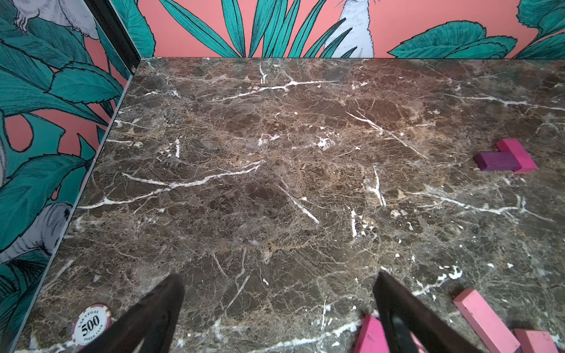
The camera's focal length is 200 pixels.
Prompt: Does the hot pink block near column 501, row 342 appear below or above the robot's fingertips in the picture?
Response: below

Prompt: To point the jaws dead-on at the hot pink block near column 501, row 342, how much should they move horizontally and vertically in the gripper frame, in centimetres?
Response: 26.1 cm right, 18.4 cm down

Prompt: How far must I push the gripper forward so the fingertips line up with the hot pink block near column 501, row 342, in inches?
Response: 2.3 in

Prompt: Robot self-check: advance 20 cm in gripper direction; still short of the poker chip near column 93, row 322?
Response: no

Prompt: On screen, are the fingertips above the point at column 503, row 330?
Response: yes

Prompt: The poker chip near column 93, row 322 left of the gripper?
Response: yes

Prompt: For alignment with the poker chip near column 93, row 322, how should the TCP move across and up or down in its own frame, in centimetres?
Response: 21.8 cm left, 16.9 cm down

